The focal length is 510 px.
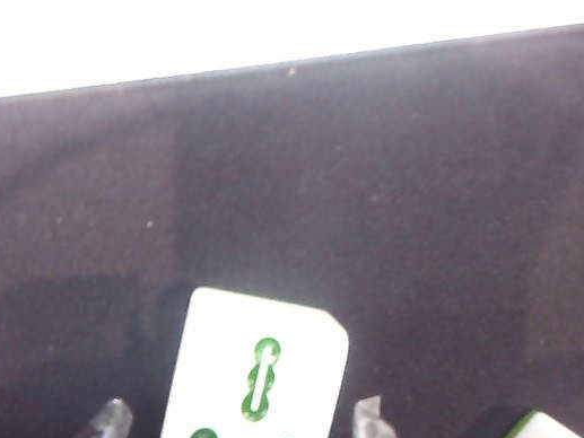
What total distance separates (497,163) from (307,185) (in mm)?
49

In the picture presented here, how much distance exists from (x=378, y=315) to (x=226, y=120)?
0.060 metres

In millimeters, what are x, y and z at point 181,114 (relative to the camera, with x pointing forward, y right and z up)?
(117, -25, 24)

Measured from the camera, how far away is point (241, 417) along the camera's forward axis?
0.100 meters

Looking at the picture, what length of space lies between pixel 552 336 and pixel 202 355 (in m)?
0.094

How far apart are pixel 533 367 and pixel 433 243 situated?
0.144 feet

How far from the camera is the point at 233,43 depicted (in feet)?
0.392

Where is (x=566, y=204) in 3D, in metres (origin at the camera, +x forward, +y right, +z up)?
(0.134, 0.071, 0.004)

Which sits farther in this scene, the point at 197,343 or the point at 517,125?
the point at 517,125

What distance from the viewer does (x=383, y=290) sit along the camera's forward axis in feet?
0.418

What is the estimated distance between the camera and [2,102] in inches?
4.36

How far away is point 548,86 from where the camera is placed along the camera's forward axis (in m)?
0.132

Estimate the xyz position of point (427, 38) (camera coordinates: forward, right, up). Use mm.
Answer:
(127, 33, 44)

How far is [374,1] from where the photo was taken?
0.409 ft

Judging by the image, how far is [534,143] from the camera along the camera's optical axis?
13.2cm

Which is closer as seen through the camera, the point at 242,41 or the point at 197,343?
the point at 197,343

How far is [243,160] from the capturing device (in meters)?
0.120

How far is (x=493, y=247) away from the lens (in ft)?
0.432

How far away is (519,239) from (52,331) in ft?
0.378

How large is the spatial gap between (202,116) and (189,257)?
3.3 centimetres

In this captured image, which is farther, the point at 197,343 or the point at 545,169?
the point at 545,169
